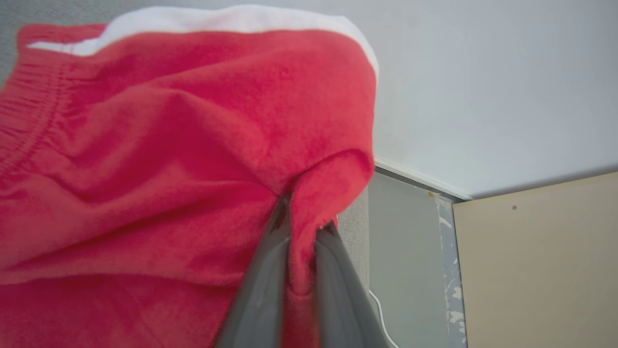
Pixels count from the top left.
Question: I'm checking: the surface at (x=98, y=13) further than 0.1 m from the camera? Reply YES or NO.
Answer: YES.

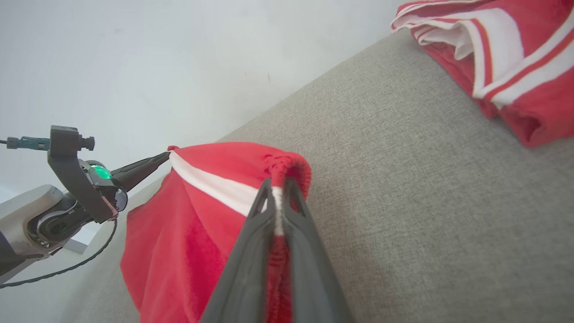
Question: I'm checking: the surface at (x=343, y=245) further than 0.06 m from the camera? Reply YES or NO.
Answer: YES.

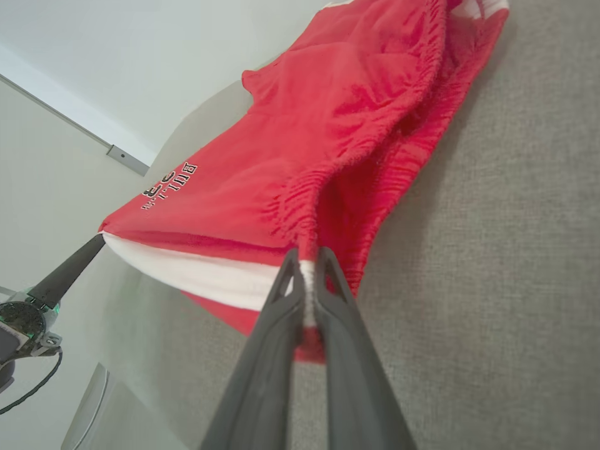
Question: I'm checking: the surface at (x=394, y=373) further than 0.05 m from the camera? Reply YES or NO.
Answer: YES.

